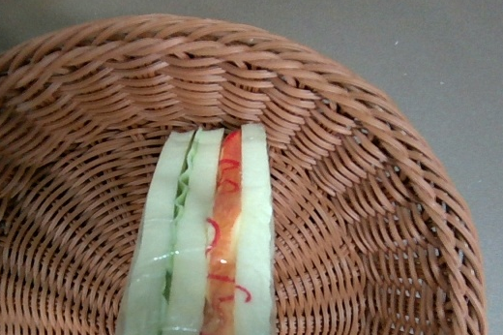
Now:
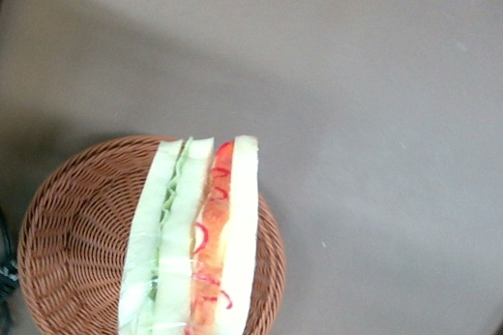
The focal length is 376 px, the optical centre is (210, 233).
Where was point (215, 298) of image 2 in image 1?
moved
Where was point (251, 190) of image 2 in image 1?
moved
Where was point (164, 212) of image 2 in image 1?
moved
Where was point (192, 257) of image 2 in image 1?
moved
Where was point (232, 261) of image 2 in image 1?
moved
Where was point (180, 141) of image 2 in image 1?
moved
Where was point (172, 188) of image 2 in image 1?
moved
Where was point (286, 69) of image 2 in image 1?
out of view
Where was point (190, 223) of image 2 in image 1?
moved
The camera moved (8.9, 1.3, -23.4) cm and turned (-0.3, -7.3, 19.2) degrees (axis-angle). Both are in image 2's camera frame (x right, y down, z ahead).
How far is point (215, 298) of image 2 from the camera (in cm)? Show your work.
Same point in image 1: it moved, so can't triangulate
Estimated depth ~ 12.7 cm
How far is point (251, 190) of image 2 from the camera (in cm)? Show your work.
Same point in image 1: it moved, so can't triangulate
Estimated depth ~ 15.4 cm
